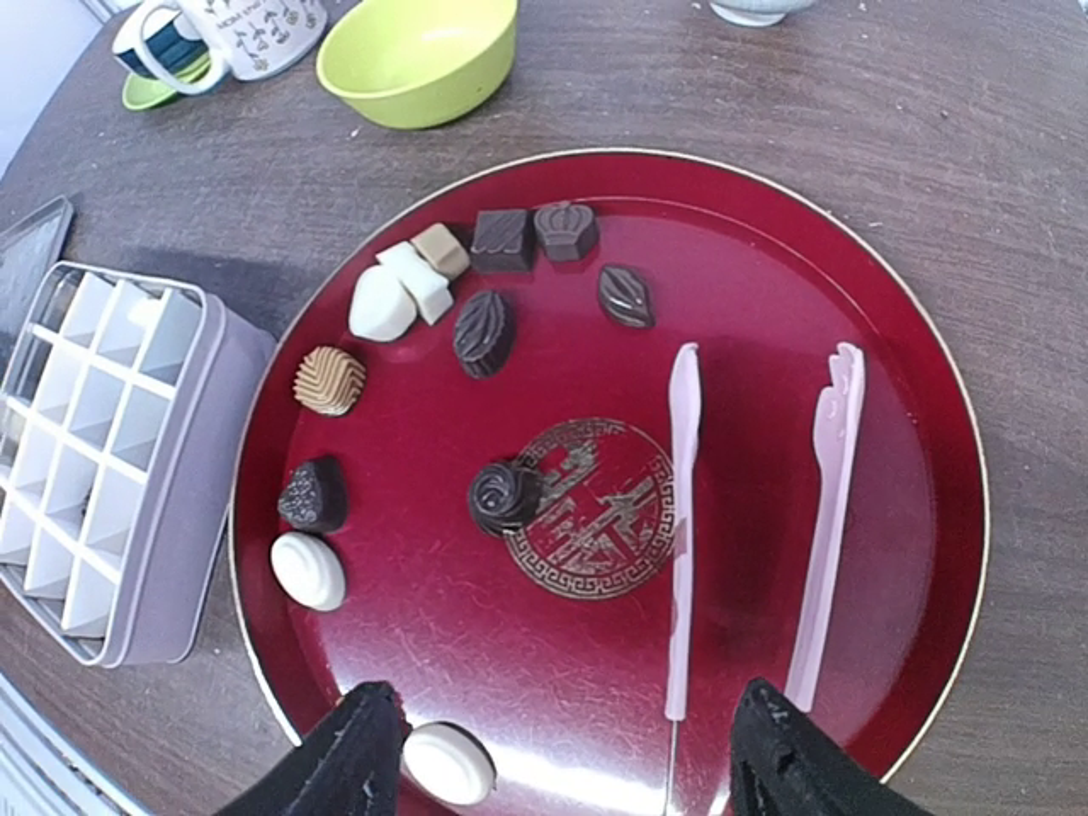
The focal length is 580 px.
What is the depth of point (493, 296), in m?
0.234
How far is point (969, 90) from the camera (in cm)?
24.7
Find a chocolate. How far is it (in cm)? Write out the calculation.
Location: (568, 230)
Endpoints: (537, 238), (597, 226)
Size in pixels = √((597 − 537)² + (238 − 226)²) = 61 px
True size ≈ 2.6 cm
Distance from the camera = focal length × true size ÷ size in pixels = 580 × 2.6 ÷ 61 = 24.7 cm
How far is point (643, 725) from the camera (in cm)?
19.0
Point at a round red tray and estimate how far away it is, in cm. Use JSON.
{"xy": [527, 641], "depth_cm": 20.6}
